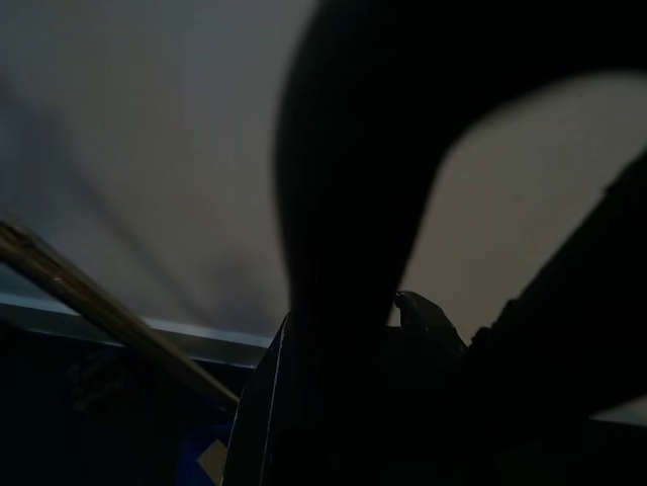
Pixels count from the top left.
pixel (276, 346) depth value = 8.9 centimeters
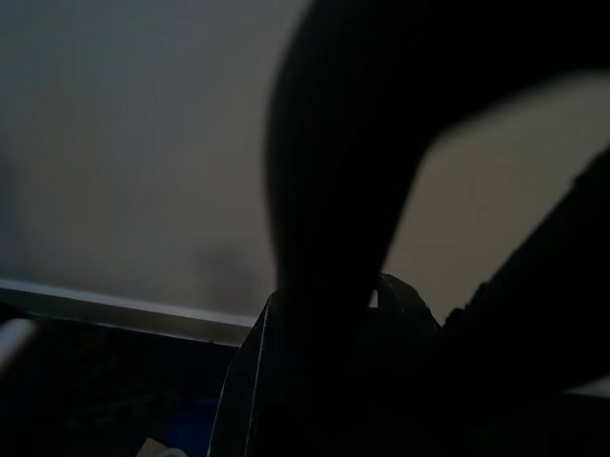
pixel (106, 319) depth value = 77.4 centimeters
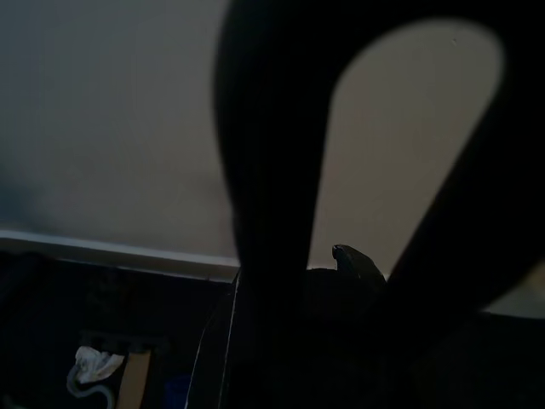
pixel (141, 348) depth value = 66.4 centimeters
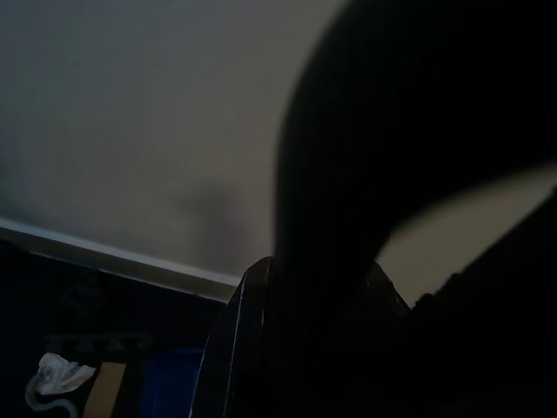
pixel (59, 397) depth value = 57.8 centimeters
